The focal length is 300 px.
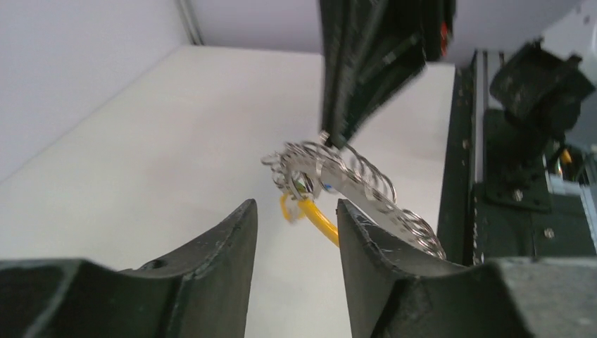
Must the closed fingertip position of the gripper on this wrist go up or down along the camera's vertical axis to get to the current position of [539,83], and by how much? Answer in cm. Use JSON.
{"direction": "up", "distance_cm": 11.1}

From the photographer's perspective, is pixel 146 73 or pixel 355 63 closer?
pixel 355 63

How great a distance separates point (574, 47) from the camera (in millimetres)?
310

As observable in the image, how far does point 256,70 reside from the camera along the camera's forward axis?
69.3 cm

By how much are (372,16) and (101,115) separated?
26.35 inches

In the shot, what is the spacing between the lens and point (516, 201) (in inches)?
14.53

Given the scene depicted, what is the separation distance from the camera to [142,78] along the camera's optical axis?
0.730m

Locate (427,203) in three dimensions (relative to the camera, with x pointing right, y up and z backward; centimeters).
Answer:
(16.5, -4.2, -39.6)

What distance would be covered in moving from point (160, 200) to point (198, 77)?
359 mm

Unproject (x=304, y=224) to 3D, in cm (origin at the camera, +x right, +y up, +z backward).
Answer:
(0.4, -6.9, -39.5)

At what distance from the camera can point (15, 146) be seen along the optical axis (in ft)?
1.747

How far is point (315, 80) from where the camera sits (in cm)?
63.2

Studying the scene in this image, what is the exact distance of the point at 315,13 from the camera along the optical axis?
699mm

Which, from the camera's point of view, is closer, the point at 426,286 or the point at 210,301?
the point at 426,286

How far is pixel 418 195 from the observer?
40.6cm

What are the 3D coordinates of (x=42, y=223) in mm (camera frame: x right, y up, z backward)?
(-385, -78, -448)

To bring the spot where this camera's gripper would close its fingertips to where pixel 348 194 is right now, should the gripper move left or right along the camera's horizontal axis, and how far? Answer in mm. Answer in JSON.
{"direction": "right", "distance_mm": 30}

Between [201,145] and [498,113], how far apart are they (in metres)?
0.490

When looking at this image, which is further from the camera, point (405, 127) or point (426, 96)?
point (426, 96)

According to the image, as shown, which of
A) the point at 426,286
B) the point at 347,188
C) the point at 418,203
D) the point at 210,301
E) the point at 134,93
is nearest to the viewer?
the point at 426,286

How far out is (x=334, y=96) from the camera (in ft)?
0.531

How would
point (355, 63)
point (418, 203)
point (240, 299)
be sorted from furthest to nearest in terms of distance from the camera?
1. point (418, 203)
2. point (355, 63)
3. point (240, 299)

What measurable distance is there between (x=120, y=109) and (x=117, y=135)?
0.095 metres

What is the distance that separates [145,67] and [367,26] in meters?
0.754

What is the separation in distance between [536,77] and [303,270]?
0.334 m

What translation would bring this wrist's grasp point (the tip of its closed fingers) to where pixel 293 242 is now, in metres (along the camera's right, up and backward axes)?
(-0.008, -0.071, -0.230)

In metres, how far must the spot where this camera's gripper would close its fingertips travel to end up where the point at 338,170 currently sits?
0.038
